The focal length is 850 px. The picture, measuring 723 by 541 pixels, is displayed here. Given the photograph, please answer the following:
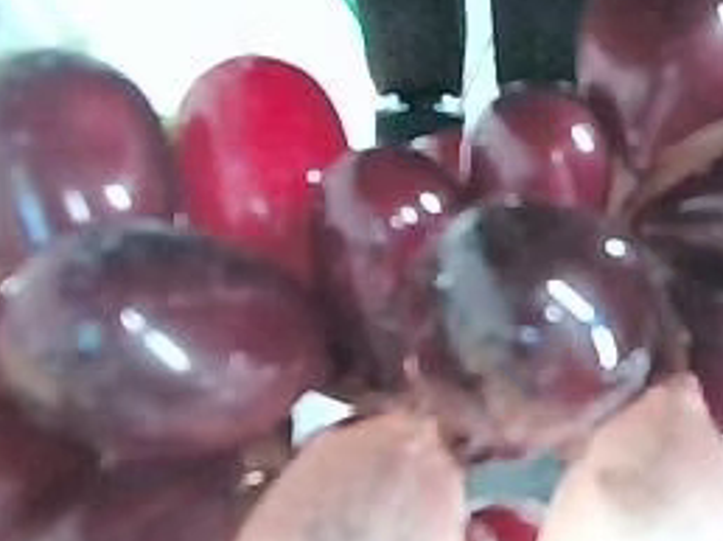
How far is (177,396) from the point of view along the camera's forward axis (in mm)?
82

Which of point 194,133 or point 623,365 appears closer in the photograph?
point 623,365

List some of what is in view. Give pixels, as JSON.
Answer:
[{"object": "red grapes", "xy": [217, 363]}]

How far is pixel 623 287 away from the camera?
7.9cm

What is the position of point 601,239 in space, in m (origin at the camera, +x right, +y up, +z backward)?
(0.023, 0.003, -0.080)

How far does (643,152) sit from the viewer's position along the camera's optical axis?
3.47 inches

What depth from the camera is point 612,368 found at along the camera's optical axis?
79 millimetres

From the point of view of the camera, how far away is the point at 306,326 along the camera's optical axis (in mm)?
91

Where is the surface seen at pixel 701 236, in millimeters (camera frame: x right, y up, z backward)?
(38, 4, -89)

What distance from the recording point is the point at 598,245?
0.08 m

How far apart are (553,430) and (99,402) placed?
0.04 metres

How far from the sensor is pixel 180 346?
0.268 ft

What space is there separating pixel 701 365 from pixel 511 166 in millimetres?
31

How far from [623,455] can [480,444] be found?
0.01m

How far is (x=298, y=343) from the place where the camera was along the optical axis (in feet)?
0.30

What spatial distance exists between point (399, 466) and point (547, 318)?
22mm

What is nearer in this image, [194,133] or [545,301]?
[545,301]
